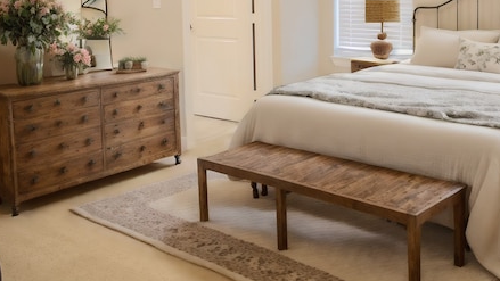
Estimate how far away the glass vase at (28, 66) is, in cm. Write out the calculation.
Opposite edges: (25, 46), (25, 86)
Actual span ≈ 24.3 cm
Apparent span = 86 - 46 = 40 px
Focal length ≈ 610 px
Distance from the camera = focal length × actual span / apparent span = 610 × 24.3 / 40 = 370.6 cm
